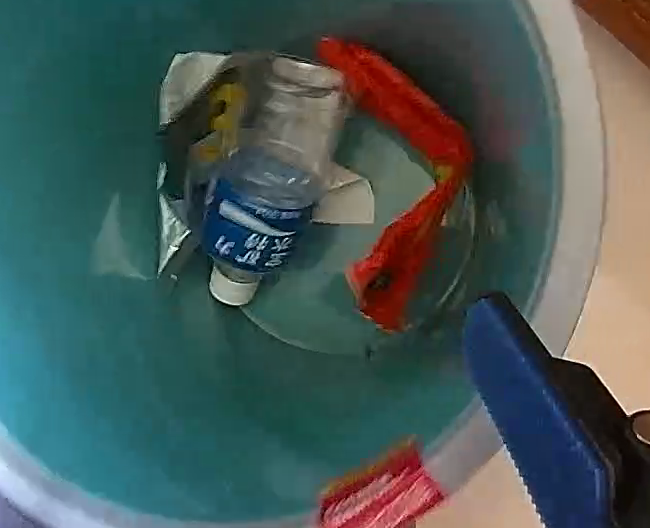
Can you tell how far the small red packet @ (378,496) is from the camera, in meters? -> 0.146 metres
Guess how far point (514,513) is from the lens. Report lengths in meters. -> 0.527 metres
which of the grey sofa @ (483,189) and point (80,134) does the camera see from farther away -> This image doesn't seem to have a grey sofa in it.
